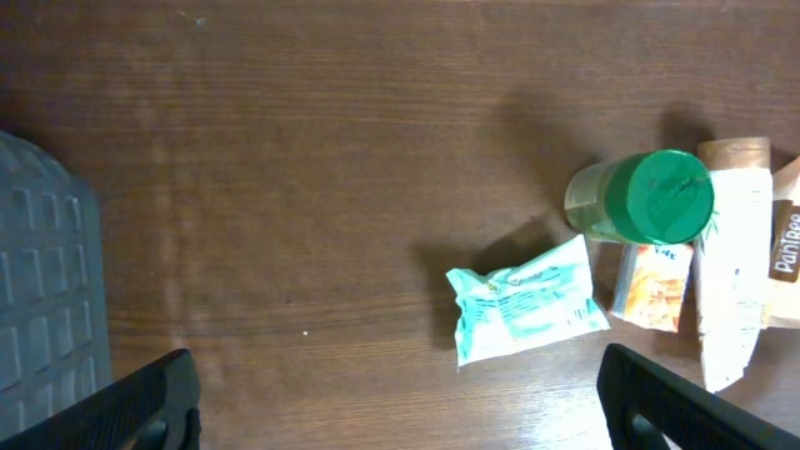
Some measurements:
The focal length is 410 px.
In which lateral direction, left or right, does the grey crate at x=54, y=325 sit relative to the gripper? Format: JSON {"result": "left"}
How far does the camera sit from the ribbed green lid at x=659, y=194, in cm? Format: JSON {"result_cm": 27.2}
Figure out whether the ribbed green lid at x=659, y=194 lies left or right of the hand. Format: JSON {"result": "right"}
